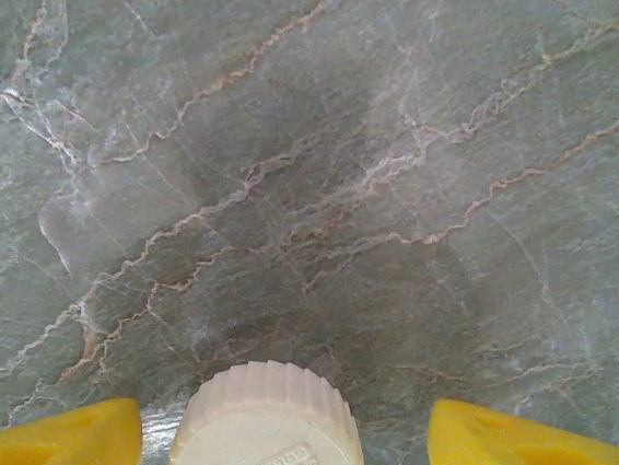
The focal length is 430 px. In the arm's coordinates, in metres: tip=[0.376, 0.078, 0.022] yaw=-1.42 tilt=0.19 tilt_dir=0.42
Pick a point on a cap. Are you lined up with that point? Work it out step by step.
Cap: pixel (267, 449)
Going straight down, the gripper lands at: (286, 419)
Gap right in the picture ≈ -0.003 m
Gap up in the picture ≈ 0.000 m
Picture right, in the arm's axes = (cos(yaw), sin(yaw)) = (cos(-1.42), sin(-1.42)) = (0.150, -0.989)
Picture up, in the arm's axes = (-sin(yaw), cos(yaw)) = (0.989, 0.150)
Move = gap right × picture right + gap up × picture up = -0.003 × (0.150, -0.989) + 0.000 × (0.989, 0.150) = (0.000, 0.003) m
Goal = tip + move = (0.376, 0.078) + (0.000, 0.003) = (0.376, 0.081) m
Length of the move = √(0.000² + 0.003²) = 0.003 m
Lined up (within 0.02 m)? 0.003 < 0.02, so yes
